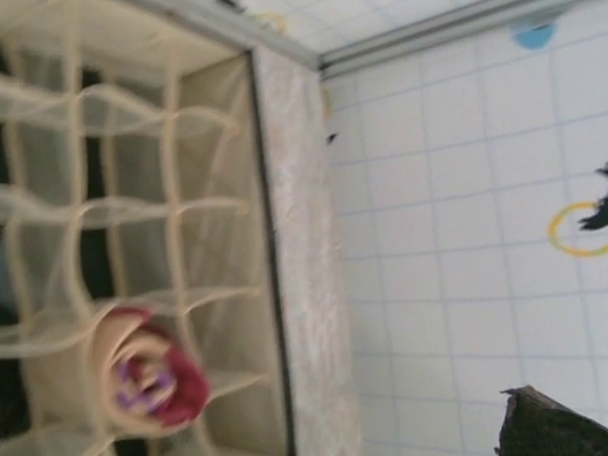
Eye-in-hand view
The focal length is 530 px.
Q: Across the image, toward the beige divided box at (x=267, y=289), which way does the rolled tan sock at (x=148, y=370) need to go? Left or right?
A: Right
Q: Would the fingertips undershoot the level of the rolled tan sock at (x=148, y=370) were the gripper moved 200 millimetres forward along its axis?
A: No
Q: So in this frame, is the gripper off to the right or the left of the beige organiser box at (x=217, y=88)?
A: Right
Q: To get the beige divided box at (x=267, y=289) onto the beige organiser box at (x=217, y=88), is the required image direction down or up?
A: Up
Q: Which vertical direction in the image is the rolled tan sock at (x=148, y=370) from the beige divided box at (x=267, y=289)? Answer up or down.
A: Down
